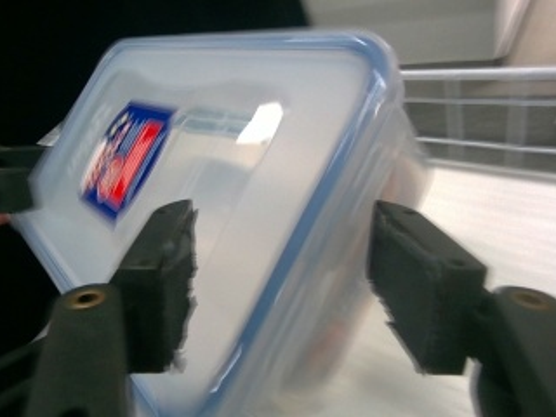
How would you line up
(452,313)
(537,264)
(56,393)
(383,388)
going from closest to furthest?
(56,393) → (452,313) → (383,388) → (537,264)

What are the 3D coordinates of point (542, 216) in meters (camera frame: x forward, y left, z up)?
(0.383, -0.255, -0.008)

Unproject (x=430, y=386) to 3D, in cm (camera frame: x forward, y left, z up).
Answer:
(30.2, -11.8, -13.9)

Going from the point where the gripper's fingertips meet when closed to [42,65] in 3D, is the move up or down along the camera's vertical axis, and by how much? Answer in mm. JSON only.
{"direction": "up", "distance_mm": 340}

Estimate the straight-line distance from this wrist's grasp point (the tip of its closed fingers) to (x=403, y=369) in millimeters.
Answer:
261

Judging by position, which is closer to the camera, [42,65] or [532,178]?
[532,178]

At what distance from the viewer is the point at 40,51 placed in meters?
0.82

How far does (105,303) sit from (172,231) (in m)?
0.03

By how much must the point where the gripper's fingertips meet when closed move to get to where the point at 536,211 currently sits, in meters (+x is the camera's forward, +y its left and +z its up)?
(0.276, -0.252, 0.004)

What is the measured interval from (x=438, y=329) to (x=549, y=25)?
2004mm

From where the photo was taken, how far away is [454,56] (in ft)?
5.23

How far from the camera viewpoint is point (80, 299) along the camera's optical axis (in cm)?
6.6

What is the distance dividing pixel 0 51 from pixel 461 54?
1587 millimetres

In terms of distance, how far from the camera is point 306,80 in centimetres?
16.0

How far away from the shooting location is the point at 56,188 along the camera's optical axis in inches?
8.81

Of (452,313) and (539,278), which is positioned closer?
(452,313)

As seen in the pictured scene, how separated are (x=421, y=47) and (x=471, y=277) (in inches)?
70.24

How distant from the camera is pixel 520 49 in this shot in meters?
1.57

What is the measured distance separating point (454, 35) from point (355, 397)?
1597 millimetres

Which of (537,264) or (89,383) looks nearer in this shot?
(89,383)

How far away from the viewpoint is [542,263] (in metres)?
0.35

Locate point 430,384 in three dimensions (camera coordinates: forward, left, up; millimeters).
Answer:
(303, -118, -138)

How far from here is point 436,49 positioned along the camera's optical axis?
5.257 feet

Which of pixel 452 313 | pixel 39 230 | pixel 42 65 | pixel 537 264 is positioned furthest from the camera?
pixel 42 65

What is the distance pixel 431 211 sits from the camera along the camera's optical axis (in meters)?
0.43

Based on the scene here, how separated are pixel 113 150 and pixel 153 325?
0.16 meters

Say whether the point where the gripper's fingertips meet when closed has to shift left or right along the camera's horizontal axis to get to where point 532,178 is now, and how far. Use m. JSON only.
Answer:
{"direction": "right", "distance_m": 0.267}
